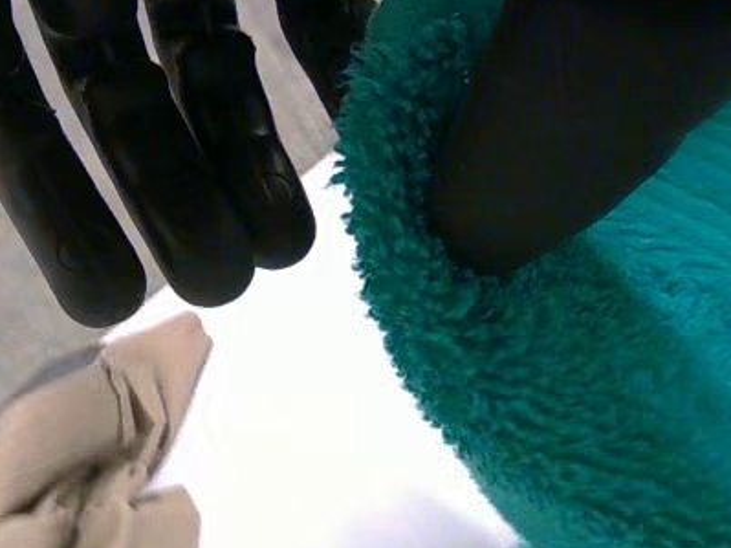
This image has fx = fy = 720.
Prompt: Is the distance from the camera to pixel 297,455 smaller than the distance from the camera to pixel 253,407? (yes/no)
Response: yes

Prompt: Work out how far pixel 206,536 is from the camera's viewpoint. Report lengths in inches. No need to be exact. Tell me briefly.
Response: About 13 in.

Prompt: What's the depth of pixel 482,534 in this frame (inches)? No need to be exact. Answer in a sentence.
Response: It's about 10 in away.

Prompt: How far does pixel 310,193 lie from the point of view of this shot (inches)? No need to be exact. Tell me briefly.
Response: Close to 26 in.

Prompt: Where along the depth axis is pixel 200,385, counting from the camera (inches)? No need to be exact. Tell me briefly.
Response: 18 in, roughly.

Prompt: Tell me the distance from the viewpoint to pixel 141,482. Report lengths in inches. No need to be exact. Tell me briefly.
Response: Somewhere near 14 in.

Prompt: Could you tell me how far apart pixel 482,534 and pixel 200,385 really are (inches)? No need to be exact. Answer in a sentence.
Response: It comes to 10 in.

